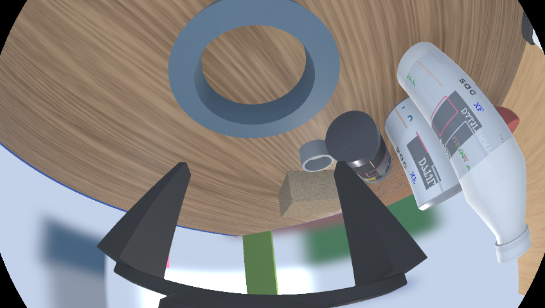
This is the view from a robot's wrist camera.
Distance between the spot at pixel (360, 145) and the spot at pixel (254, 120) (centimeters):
9.3 cm
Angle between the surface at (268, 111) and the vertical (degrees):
0°
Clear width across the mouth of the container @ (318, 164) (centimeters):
3.3 cm
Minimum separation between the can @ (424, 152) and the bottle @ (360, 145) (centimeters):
0.8 cm
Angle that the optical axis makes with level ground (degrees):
33°
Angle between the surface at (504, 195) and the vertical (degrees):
24°
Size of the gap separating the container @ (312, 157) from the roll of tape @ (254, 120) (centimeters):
5.8 cm
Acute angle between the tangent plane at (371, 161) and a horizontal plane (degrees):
16°
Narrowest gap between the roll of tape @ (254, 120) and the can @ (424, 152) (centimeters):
9.5 cm
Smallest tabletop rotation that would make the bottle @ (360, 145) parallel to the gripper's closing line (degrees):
47°
